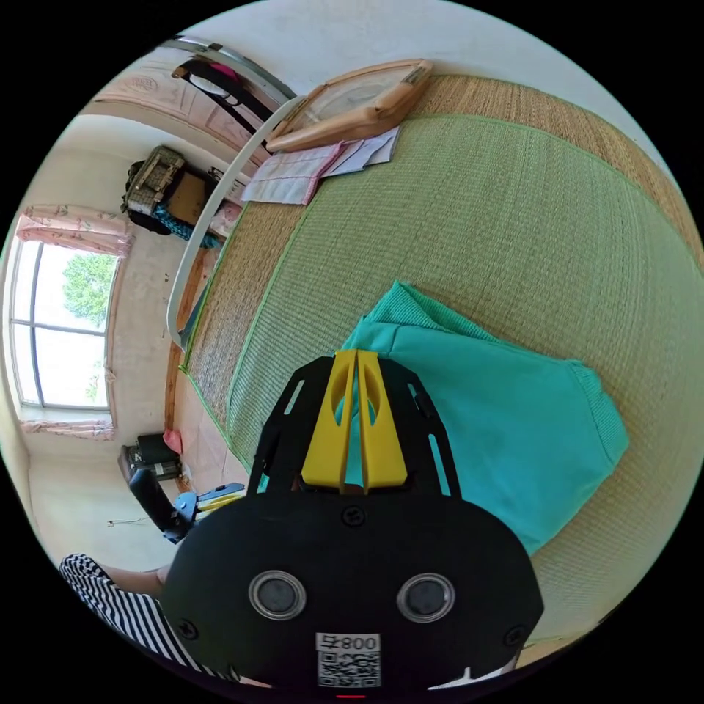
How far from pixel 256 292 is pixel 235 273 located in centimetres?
14.2

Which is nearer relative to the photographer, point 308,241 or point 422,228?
point 422,228

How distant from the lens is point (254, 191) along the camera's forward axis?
1.504 ft

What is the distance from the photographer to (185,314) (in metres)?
2.220

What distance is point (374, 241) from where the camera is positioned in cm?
27.5

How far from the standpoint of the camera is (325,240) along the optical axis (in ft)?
1.057

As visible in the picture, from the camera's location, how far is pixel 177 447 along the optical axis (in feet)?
7.855

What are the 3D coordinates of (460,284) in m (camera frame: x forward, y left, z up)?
(0.216, -0.125, 0.087)

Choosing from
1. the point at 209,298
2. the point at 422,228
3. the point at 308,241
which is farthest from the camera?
the point at 209,298

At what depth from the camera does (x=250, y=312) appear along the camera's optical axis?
41.5 cm

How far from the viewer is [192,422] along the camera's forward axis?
7.097ft

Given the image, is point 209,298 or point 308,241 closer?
point 308,241

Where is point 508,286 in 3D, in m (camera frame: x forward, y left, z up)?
(0.189, -0.175, 0.083)

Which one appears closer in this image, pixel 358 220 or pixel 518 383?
pixel 518 383

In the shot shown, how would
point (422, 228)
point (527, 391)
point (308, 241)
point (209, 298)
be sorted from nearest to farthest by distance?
1. point (527, 391)
2. point (422, 228)
3. point (308, 241)
4. point (209, 298)

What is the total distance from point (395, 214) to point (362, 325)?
7.20 inches

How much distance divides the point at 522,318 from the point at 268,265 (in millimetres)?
464

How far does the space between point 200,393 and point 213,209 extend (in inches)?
23.43

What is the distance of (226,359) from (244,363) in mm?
97

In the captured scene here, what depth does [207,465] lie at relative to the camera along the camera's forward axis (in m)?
1.961

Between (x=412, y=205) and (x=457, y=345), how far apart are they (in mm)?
220

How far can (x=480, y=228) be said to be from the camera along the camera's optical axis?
204 mm

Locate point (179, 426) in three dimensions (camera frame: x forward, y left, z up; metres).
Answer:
(2.486, 2.809, -1.071)
